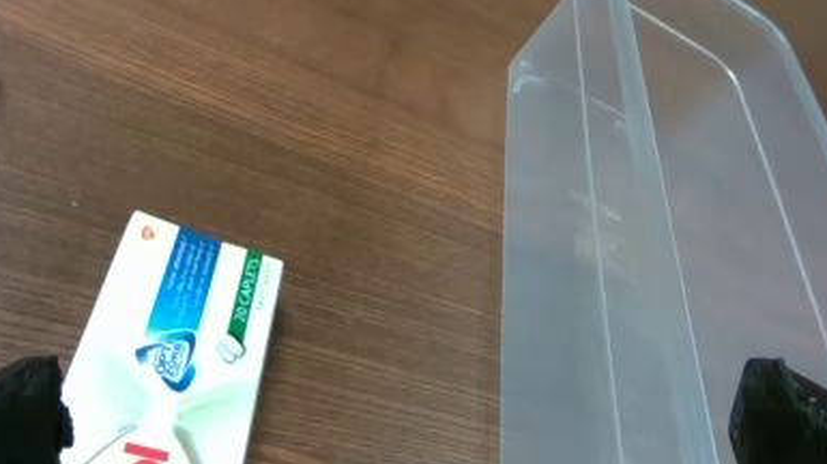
(1) Sliding the camera sideways to centre the container seen at x=647, y=136, which way should it move, left or right?
Solution: Right
(2) Pushing it away from the image centre, which direction does the container seen at x=647, y=136 go: left or right?
Solution: Right
(3) If the white toothpaste box seen at x=160, y=385 were slid straight up to the top edge of the photo, would it still be in the left half?
Solution: Yes
